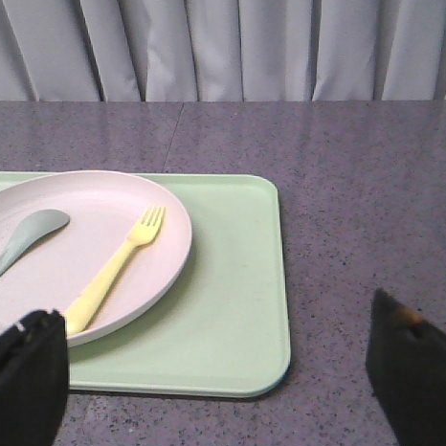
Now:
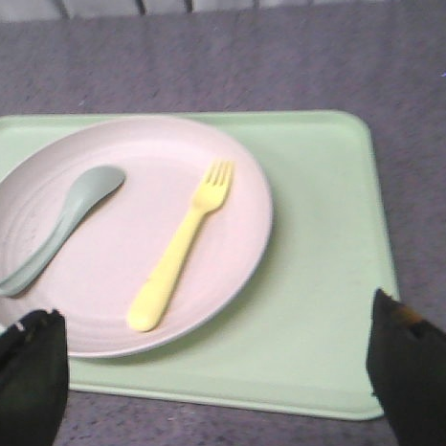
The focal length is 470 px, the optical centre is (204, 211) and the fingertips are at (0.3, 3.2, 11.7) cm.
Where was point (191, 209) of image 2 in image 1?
[125, 243]
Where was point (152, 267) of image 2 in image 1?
[85, 286]
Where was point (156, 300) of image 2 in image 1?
[85, 311]
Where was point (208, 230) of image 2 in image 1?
[138, 259]
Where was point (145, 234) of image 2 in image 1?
[82, 262]
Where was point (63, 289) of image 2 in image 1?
[1, 305]
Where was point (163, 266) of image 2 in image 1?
[94, 285]
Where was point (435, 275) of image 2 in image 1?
[321, 294]
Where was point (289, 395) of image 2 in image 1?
[191, 384]
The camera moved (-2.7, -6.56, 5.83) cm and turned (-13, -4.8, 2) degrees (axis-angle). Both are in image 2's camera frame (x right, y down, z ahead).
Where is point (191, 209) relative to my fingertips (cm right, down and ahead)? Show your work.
Same point in image 1: (125, 243)
Lens distortion: small
With the camera's turn undone = (125, 243) rotated by (13, 4.8, -2) degrees = (164, 138)
Shift in y = 138 - 209 = -71 px
Pixels from centre = 138 - 211 = -73 px
Depth = (focal length × move down - pixels from centre × move ahead) / shift = (470 × (-6.56) - (-73) × 5.83) / (-71) = (-3083.2 - (-425.59)) / (-71) = -2657.61 / (-71) = 37.4 cm
Right of the camera = (x - centre x) × depth / focal length = (191 - 204) × 37.4 / 470 = -1.0 cm
Down from the camera = (y - centre y) × depth / focal length = (209 - 211) × 37.4 / 470 = -0.2 cm
From the fingertips = (right, down, depth) - fingertips = (-1.0, -0.2, 37.4) - (0.3, 3.2, 11.7) = (-1.3, -3.4, 25.7) cm
Would closing now pinch that exact spot? no
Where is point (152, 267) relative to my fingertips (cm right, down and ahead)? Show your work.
Same point in image 1: (85, 286)
Lens distortion: small
With the camera's turn undone = (85, 286) rotated by (13, 4.8, -2) degrees = (128, 182)
Shift in y = 182 - 267 = -85 px
Pixels from centre = 182 - 211 = -29 px
Depth = (focal length × move down - pixels from centre × move ahead) / shift = (470 × (-6.56) - (-29) × 5.83) / (-85) = (-3083.2 - (-169.07)) / (-85) = -2914.13 / (-85) = 34.3 cm
Right of the camera = (x - centre x) × depth / focal length = (152 - 204) × 34.3 / 470 = -3.8 cm
Down from the camera = (y - centre y) × depth / focal length = (267 - 211) × 34.3 / 470 = 4.1 cm
From the fingertips = (right, down, depth) - fingertips = (-3.8, 4.1, 34.3) - (0.3, 3.2, 11.7) = (-4.1, 0.9, 22.6) cm
Would closing now pinch that exact spot? no
